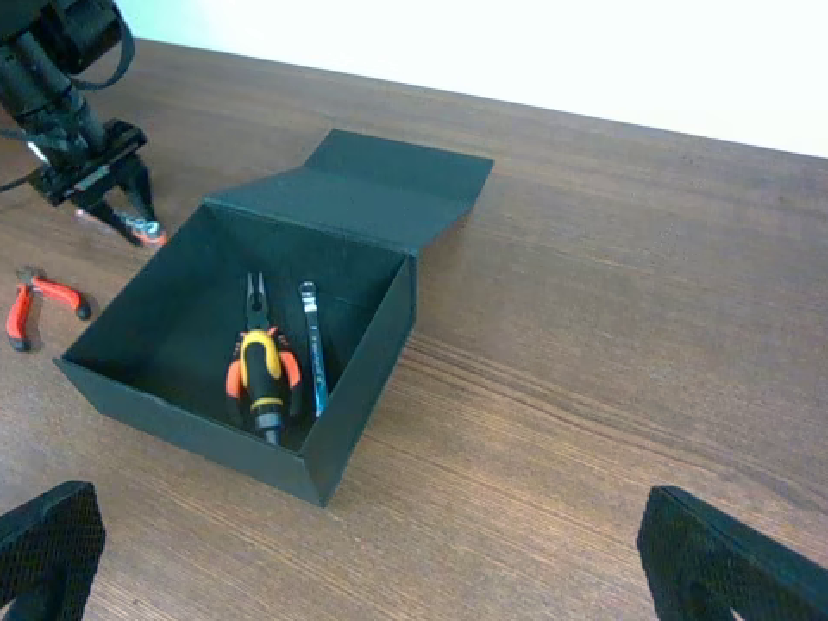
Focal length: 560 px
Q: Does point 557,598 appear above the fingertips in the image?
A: no
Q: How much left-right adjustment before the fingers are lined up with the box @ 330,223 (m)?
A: left 0.035 m
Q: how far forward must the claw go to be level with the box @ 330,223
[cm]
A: 37.3 cm
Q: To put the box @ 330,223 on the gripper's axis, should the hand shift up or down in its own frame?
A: down
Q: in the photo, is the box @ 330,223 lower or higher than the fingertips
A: higher
